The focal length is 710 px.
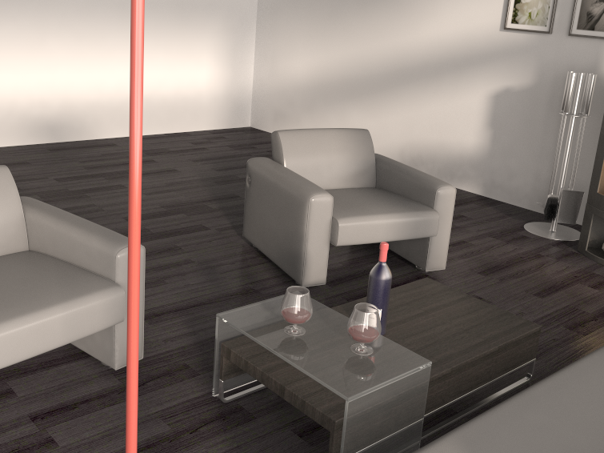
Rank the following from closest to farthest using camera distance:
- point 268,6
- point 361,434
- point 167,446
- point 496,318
1. point 361,434
2. point 167,446
3. point 496,318
4. point 268,6

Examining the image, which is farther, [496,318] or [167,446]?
[496,318]

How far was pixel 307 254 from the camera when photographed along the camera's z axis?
3.66 m

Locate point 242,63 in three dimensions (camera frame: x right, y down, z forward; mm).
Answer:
(-663, -1800, 7750)

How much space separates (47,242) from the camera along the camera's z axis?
291 centimetres

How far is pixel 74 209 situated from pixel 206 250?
3.71 ft

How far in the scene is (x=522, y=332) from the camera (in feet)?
9.53

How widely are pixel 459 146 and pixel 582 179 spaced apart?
1099mm

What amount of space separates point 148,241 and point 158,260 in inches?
12.5

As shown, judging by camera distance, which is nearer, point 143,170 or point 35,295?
point 35,295

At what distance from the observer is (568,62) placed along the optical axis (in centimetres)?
519

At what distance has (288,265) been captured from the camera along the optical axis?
3812 mm

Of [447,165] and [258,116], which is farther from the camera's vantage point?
[258,116]

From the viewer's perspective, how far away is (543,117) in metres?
5.40

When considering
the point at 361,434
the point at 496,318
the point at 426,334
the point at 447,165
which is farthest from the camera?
the point at 447,165

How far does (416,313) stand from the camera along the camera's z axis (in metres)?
3.00

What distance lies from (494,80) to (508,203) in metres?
0.99

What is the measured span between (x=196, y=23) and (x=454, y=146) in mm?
3006

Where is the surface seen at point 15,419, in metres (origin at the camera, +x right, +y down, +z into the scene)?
(-1.00, 0.67, 2.48)

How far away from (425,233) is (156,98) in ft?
13.6

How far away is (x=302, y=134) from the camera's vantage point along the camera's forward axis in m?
4.22

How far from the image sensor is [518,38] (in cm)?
545

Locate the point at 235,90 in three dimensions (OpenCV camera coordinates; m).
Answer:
(-0.74, -1.51, 7.80)
